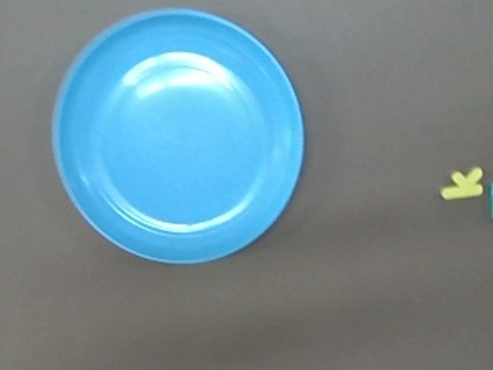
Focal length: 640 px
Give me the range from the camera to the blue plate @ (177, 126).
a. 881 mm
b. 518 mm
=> b
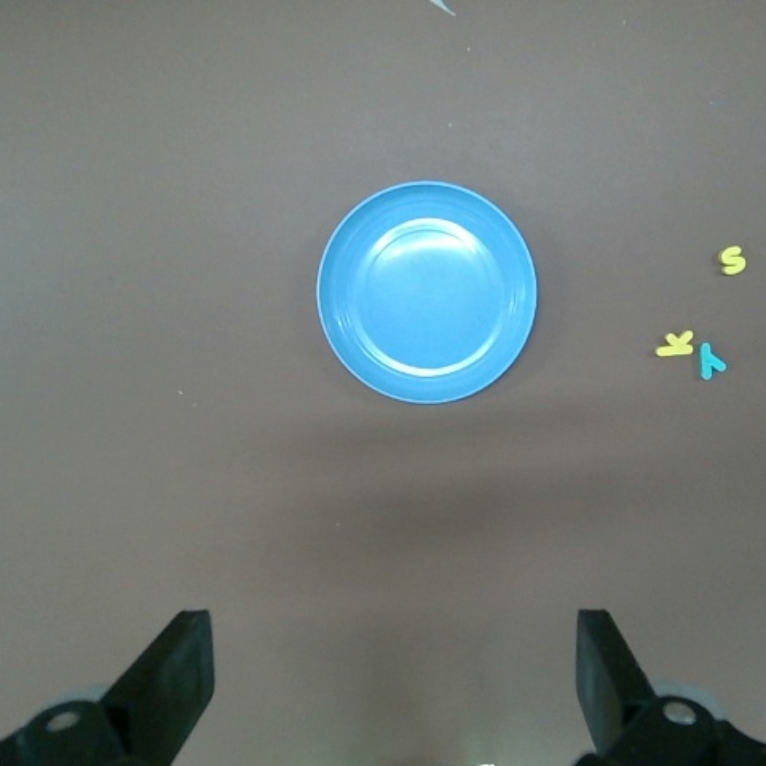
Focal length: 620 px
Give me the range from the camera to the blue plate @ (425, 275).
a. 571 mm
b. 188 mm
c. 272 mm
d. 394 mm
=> a
